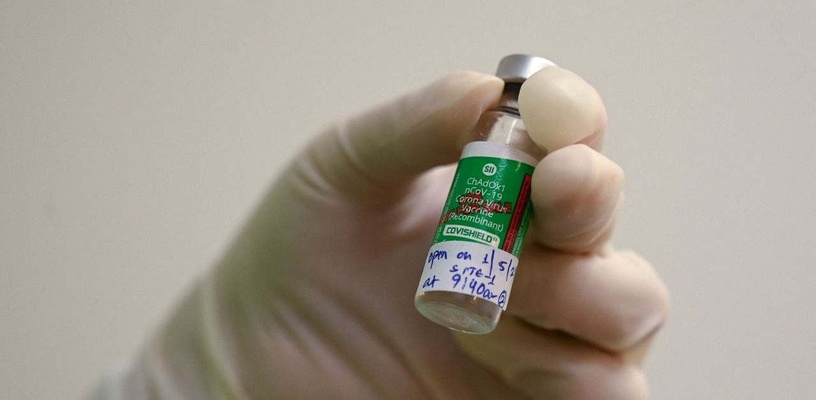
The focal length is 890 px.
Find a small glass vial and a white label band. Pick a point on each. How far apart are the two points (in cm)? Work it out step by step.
Small glass vial: at (484, 213), depth ≈ 18.2 cm
White label band: at (469, 271), depth ≈ 17.8 cm
Offset in the image plane ≈ 1.2 cm
Depth offset = 18.2 - 17.8 = 0.4 cm
Total distance = √(offset in the image plane² + depth offset²) = √(1.2² + 0.4²) = 1.3 cm
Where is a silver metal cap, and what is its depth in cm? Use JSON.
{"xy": [521, 67], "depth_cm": 19.8}
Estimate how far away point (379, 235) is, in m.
0.266
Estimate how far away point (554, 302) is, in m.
0.229
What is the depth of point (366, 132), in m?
0.250
